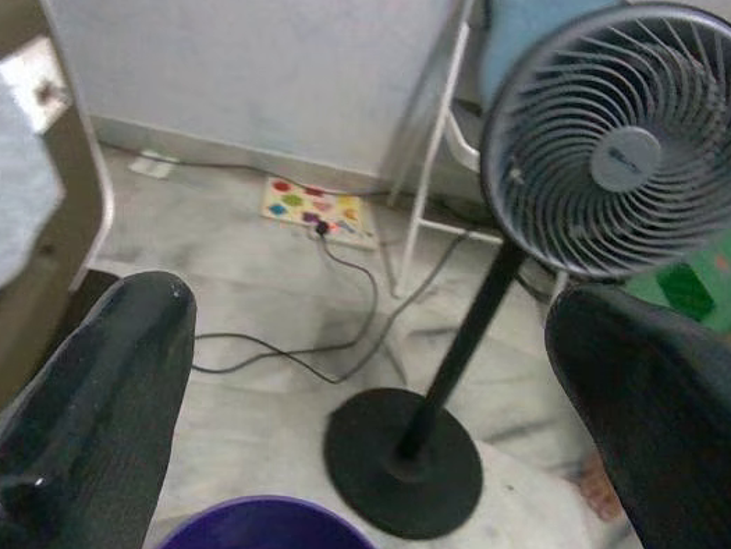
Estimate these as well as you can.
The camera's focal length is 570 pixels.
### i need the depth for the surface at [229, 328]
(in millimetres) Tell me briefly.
In this image, the depth of the surface at [229, 328] is roughly 1117 millimetres.

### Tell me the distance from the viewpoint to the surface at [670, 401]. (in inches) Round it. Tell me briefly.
Seen from the camera, the surface at [670, 401] lies at a depth of 3 inches.

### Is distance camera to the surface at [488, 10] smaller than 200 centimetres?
yes

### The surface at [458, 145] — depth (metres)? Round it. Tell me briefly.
The distance from the camera to the surface at [458, 145] is 1.23 metres.

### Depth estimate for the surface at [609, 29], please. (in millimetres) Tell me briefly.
The surface at [609, 29] appears at a camera distance of 486 millimetres.

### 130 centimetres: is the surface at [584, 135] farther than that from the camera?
no

